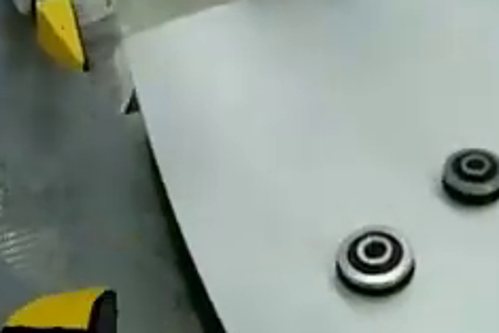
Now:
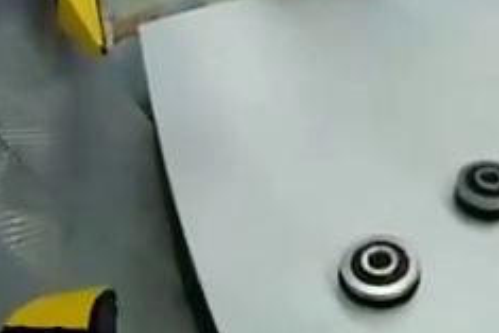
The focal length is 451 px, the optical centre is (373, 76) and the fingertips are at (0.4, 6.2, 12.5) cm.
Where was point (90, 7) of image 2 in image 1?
[69, 25]
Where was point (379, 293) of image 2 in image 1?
[375, 282]
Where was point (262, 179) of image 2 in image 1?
[255, 178]
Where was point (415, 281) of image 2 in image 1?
[409, 268]
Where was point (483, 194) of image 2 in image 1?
[469, 180]
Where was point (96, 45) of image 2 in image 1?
[78, 63]
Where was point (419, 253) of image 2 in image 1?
[412, 241]
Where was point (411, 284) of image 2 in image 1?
[406, 271]
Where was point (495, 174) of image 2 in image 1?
[481, 161]
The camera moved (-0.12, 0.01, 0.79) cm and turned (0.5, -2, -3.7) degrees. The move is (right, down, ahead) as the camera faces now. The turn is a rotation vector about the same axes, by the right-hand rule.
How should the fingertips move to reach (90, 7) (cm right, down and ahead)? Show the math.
In image 1: (69, 25)
Lens distortion: too large to triangulate
Depth by eye ~ 21.2 cm
Right of the camera ~ -15.7 cm
Down from the camera ~ -3.9 cm
From the fingertips = (right, down, depth) - fingertips = (-15.7, -3.9, 21.2) - (0.4, 6.2, 12.5) = (-16.1, -10.1, 8.7) cm
Between the fingers? no
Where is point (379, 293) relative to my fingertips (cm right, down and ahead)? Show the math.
In image 1: (375, 282)
Lens distortion: too large to triangulate
Depth by eye ~ 20.7 cm
Right of the camera ~ 0.3 cm
Down from the camera ~ 10.9 cm
From the fingertips = (right, down, depth) - fingertips = (0.3, 10.9, 20.7) - (0.4, 6.2, 12.5) = (-0.1, 4.7, 8.2) cm
Between the fingers? no
